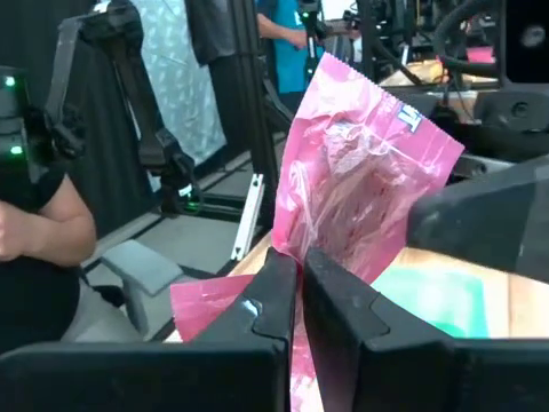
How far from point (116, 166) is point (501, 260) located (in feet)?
8.83

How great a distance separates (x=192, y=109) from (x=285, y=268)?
10.458ft

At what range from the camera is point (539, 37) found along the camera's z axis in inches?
5.95

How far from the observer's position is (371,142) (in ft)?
0.35

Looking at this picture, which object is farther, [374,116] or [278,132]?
[278,132]

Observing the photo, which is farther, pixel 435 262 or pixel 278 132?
pixel 278 132

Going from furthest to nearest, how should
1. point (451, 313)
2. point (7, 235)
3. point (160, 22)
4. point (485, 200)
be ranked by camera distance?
point (160, 22) → point (7, 235) → point (451, 313) → point (485, 200)

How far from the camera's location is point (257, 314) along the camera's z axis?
0.219ft

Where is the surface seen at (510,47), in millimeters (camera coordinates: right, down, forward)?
(102, -68, 160)

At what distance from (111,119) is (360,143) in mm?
2670

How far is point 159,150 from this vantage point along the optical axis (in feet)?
2.44

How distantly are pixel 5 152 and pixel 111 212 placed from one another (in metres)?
2.30

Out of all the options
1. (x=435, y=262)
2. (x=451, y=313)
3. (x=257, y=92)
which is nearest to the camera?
(x=451, y=313)

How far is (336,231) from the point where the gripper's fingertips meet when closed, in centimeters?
1.4

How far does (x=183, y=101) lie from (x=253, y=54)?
2612 millimetres

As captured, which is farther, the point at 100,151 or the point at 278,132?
the point at 100,151

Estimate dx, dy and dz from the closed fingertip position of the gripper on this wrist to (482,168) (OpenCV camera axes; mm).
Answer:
(80, -34, 51)

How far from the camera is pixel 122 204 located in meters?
2.60

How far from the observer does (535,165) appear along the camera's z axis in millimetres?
109

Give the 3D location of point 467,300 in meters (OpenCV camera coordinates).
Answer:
(0.209, 0.102, 0.405)

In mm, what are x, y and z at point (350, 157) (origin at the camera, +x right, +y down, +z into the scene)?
(22, -14, 108)

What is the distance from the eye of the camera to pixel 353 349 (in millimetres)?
63

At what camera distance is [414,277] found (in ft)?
1.45

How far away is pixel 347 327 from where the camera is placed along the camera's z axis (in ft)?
0.22

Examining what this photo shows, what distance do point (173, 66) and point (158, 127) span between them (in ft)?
7.90

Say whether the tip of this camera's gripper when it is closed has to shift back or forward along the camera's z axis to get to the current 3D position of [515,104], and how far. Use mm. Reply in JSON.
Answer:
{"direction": "forward", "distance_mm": 49}

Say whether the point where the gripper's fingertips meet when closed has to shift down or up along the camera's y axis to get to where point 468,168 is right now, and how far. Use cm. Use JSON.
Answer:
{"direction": "up", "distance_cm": 3.4}
